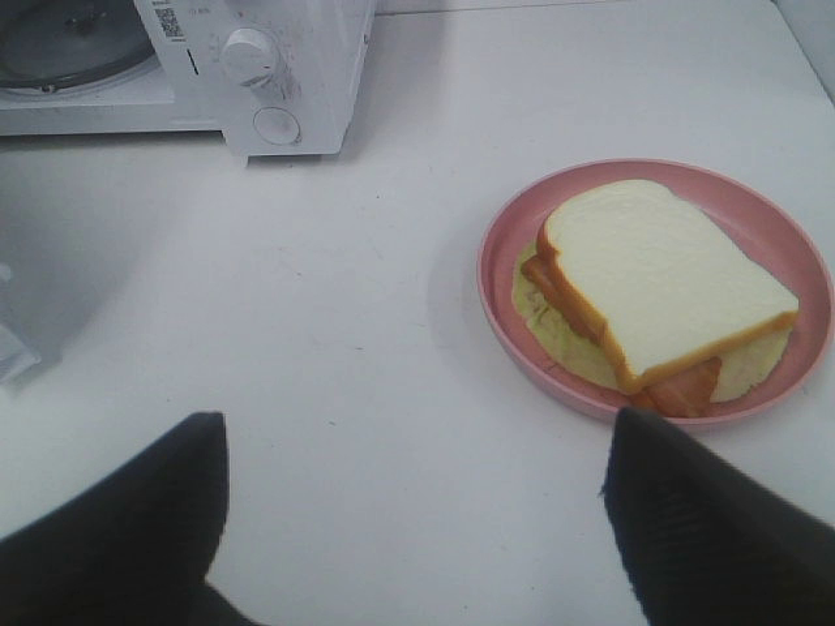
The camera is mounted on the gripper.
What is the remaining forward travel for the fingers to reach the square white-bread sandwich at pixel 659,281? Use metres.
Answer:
0.247 m.
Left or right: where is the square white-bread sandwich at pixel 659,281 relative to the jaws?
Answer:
Right.
